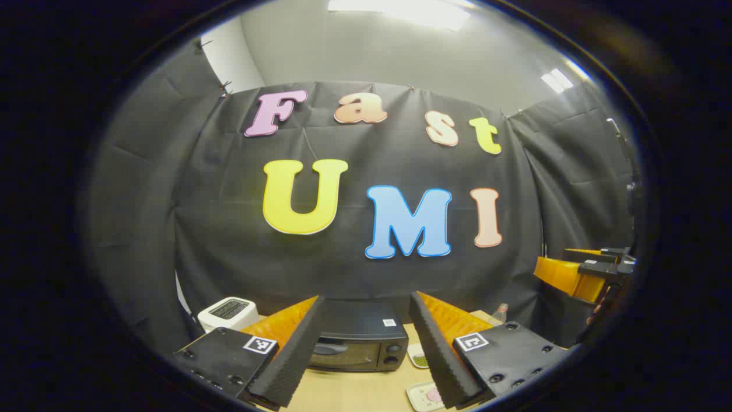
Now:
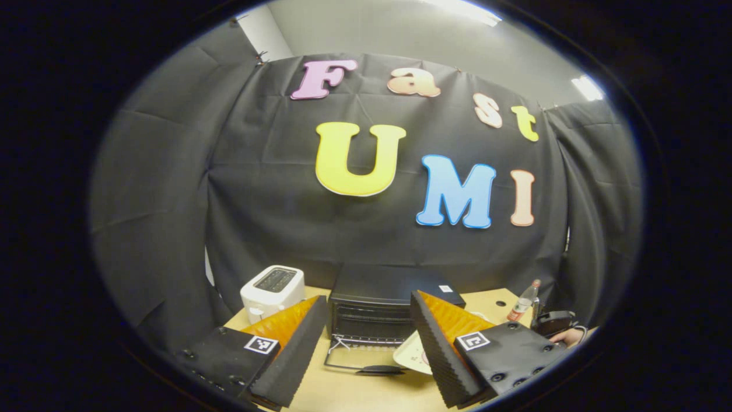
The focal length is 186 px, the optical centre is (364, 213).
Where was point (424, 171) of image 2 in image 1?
[370, 204]
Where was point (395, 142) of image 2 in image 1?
[336, 176]
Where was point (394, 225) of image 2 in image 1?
[343, 260]
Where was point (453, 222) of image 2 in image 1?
[406, 253]
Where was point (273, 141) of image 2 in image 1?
[228, 180]
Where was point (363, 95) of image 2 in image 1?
[309, 128]
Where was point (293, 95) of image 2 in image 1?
[246, 132]
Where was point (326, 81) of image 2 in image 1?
[276, 116]
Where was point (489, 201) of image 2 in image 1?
[446, 227]
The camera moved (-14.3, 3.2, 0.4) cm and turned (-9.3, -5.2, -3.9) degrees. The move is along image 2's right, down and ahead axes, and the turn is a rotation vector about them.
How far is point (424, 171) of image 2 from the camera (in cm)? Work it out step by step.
In image 1: (370, 204)
Lens distortion: too large to triangulate
Depth by eye ≈ 68.0 cm
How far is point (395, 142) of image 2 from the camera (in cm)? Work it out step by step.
In image 1: (336, 176)
Lens distortion: too large to triangulate
Depth by eye ≈ 66.8 cm
